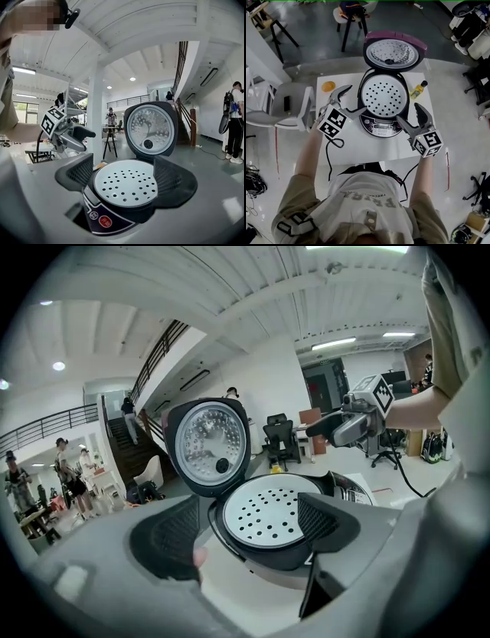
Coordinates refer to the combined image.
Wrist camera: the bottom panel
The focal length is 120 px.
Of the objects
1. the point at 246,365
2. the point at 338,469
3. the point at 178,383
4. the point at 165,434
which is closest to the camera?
the point at 165,434

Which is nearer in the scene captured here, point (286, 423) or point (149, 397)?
point (286, 423)

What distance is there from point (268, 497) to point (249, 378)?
2798 millimetres

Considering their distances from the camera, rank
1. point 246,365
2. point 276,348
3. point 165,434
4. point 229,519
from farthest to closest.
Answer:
point 246,365 → point 276,348 → point 229,519 → point 165,434

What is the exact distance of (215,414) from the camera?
0.986 ft

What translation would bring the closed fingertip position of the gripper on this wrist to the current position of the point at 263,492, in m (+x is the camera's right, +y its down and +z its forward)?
(0.044, 0.115, 0.230)

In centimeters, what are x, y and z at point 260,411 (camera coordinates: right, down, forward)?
(33.9, -66.6, 270.3)

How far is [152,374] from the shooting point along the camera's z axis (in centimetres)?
229.2

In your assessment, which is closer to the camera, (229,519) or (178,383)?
(229,519)

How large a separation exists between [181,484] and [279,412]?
2.641m

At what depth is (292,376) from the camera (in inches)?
85.95

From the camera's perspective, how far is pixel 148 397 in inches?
105.31

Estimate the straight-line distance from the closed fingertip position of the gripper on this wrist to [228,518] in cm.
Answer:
18.7

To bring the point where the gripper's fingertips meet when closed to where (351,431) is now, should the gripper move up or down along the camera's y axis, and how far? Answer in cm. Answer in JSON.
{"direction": "up", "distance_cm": 6.4}

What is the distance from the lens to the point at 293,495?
286mm

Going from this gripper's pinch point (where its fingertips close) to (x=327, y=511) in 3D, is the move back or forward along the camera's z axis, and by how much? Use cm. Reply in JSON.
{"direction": "back", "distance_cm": 6.6}

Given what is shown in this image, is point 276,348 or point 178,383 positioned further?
point 178,383

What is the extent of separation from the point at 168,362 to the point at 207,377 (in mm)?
1296

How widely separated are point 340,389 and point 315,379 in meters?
1.132

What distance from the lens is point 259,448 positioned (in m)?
2.589

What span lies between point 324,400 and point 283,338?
130.38 inches

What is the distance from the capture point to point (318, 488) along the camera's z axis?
22.9 centimetres

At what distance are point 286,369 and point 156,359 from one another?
3385 mm

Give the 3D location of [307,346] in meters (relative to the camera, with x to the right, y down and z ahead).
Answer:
(1.654, -2.509, 2.418)

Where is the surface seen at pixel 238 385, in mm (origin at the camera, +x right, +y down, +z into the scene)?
(-203, -1345, 2761)

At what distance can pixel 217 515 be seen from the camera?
248mm

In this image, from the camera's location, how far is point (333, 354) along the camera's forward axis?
113.33 inches
